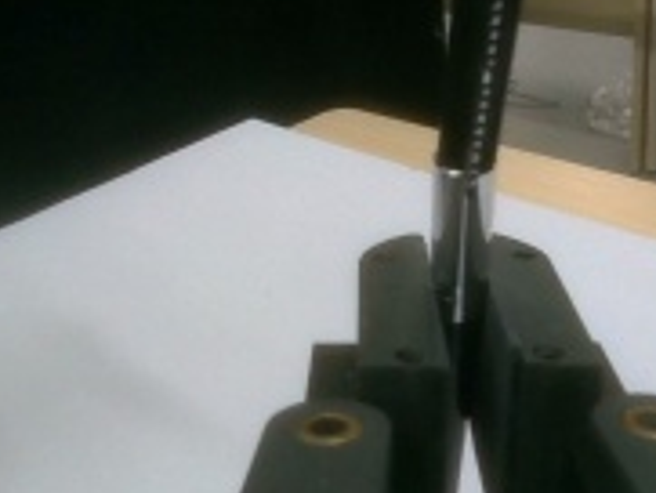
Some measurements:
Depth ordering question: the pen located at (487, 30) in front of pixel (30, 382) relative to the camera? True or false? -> True
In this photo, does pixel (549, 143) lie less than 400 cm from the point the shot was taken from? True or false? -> True
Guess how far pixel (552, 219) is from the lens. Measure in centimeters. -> 46.2 cm
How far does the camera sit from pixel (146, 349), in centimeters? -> 41.6 cm
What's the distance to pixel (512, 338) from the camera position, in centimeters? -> 8.0 cm
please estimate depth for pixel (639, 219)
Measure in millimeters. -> 481 mm
